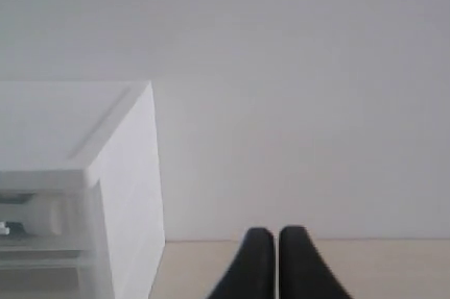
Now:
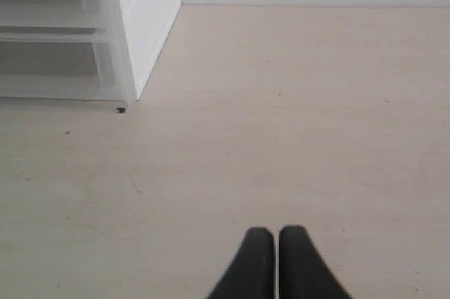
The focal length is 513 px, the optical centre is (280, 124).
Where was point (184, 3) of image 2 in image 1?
[168, 241]
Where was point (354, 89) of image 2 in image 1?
out of view
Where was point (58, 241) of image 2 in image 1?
out of view
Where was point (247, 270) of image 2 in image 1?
on the gripper
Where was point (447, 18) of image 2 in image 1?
[405, 249]
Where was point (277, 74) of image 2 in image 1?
out of view
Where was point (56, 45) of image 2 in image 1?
out of view
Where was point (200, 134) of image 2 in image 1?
out of view
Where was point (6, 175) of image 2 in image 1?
out of view
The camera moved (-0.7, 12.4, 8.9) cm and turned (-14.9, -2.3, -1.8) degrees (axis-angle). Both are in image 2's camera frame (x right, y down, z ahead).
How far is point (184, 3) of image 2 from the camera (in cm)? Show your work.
Same point in image 1: (168, 241)
Lens distortion: small
Without the rotation = (168, 241) rotated by (14.9, 2.3, 1.8) degrees = (190, 102)
Disparity in y = 102 − 3 = 99 px
Pixels from centre = 102 − 124 = -22 px
Depth = (focal length × move down − pixels from centre × move ahead) ÷ disparity = (513 × 12.4 − (-22) × 8.9) ÷ 99 = (6361.2 − (-195.8)) ÷ 99 = 6557 ÷ 99 = 66.2 cm
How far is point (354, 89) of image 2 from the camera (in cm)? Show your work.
Same point in image 1: out of view, so can't triangulate
Depth ≈ 50.9 cm
